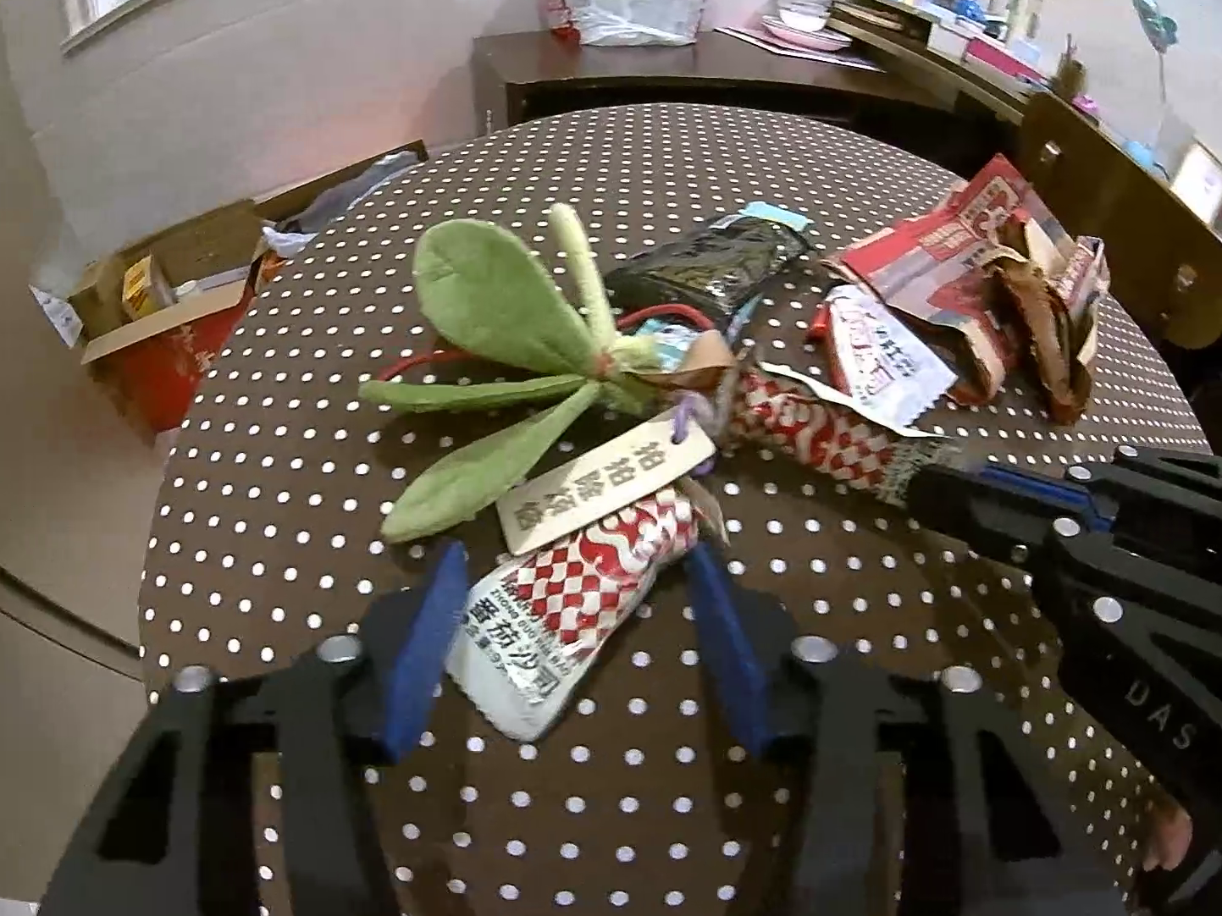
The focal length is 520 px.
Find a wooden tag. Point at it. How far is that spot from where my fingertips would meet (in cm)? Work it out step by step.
Where the fingertips would meet: at (578, 555), depth ≈ 13.1 cm
Wooden tag: at (605, 487), depth ≈ 13.1 cm
Ahead = object depth - fingertip depth = 13.1 - 13.1 = 0.0 cm
Right of the fingertips ≈ 0.7 cm
Down from the fingertips ≈ -1.8 cm
Total distance = √(ahead² + right² + down²) = √(0.0² + 0.7² + (-1.8)²) = 1.9 cm
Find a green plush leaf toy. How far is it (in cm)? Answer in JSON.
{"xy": [491, 339], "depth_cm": 14.3}
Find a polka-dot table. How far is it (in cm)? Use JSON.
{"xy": [576, 830], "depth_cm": 8.8}
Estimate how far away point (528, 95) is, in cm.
57.6
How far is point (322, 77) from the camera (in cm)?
76.5
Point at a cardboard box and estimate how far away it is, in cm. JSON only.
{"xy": [169, 296], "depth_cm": 88.8}
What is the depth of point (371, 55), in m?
0.768
